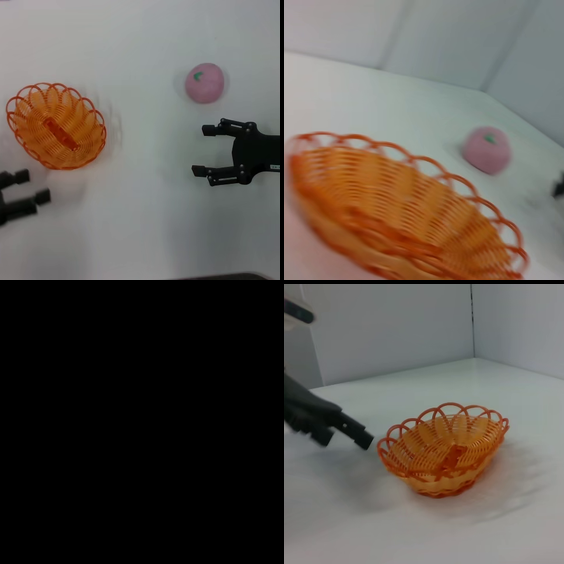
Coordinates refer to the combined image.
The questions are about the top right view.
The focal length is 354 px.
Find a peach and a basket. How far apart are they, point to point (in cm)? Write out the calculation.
Peach: at (487, 150), depth ≈ 43.4 cm
Basket: at (402, 210), depth ≈ 27.6 cm
Difference across the image ≈ 9.8 cm
Depth difference = 43.4 - 27.6 = 15.8 cm
Total distance = √(difference across the image² + depth difference²) = √(9.8² + 15.8²) = 18.6 cm
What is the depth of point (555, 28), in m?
0.809
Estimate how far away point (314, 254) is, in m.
0.211
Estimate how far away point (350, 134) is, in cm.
34.4
